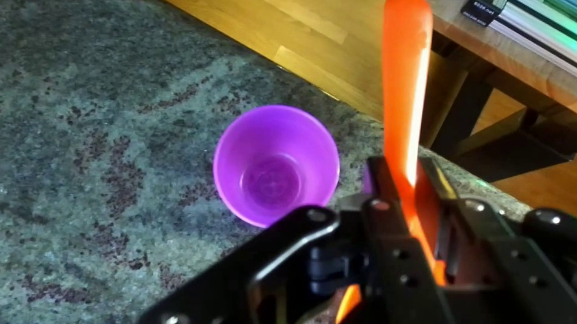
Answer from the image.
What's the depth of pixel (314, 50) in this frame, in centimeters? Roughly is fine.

136 centimeters

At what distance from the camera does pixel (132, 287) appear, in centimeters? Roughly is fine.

33 centimeters

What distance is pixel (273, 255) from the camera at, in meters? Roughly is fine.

0.11 meters

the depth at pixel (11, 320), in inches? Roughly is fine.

13 inches

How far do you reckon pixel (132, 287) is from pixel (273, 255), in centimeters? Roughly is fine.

26 centimeters

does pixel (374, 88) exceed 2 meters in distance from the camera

no

